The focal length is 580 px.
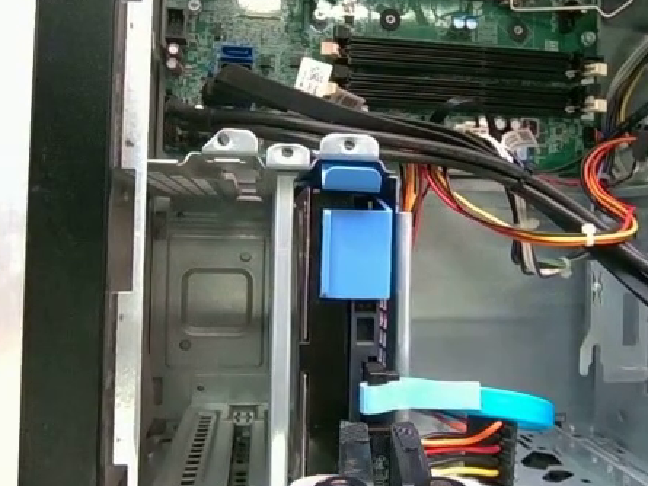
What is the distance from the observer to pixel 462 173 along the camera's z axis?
329mm

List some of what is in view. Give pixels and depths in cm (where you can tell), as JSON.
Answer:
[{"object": "drive cage", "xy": [216, 303], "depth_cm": 31.6}, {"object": "cables", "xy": [520, 207]}]

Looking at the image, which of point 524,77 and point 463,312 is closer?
point 524,77

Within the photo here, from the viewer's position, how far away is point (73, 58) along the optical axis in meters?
0.143

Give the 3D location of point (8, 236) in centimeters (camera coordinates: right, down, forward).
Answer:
(-7.6, -0.2, 14.1)

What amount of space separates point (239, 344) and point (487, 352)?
0.144 metres

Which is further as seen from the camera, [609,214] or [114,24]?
[609,214]

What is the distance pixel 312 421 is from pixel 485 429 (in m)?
0.053

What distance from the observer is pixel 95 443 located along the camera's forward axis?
0.145 metres

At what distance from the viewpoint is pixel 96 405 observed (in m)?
0.145

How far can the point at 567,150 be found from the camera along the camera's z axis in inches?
12.76

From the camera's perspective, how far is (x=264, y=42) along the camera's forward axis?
0.302m

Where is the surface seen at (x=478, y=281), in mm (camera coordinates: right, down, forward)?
(91, 23, 337)

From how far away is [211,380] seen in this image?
0.314 meters

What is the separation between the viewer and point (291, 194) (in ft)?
0.556

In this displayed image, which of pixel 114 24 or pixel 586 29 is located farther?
pixel 586 29

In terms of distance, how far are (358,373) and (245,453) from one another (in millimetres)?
99

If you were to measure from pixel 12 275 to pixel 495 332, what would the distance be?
0.881ft
